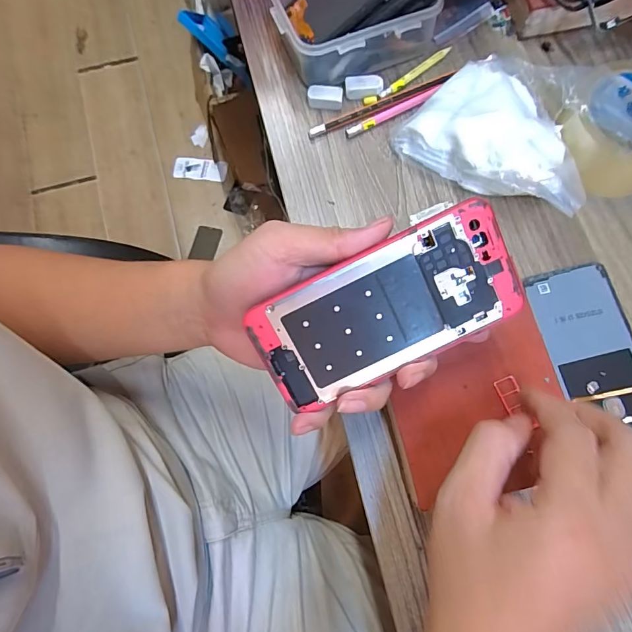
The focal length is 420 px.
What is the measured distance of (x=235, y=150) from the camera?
3.543 feet

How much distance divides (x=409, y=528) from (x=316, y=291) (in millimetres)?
186

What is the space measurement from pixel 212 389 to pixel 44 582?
23.1cm

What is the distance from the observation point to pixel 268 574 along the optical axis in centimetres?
41.1

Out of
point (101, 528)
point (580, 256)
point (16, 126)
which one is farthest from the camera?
point (16, 126)

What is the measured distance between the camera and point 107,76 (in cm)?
144.4

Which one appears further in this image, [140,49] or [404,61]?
[140,49]

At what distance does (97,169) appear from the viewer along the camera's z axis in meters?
1.303

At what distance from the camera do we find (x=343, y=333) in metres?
0.247

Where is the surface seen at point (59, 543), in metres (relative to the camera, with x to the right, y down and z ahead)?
(-0.160, 0.143, 0.270)

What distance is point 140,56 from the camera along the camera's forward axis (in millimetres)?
1428

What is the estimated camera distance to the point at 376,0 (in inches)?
14.19

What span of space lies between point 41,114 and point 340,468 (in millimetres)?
1377

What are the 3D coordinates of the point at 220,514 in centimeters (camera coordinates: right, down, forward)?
(-8.5, 18.2, 38.2)

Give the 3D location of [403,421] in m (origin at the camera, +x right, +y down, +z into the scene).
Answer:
(0.059, 0.071, 0.274)

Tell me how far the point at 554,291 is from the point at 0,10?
6.365 feet

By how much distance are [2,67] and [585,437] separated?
1.895m

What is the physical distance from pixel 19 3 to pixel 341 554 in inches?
76.52

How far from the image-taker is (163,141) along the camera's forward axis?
54.42 inches

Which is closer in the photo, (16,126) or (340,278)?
(340,278)

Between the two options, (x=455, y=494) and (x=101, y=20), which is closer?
(x=455, y=494)

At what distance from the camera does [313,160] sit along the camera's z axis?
0.394 m

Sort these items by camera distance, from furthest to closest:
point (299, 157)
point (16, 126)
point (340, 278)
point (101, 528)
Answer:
point (16, 126)
point (299, 157)
point (101, 528)
point (340, 278)
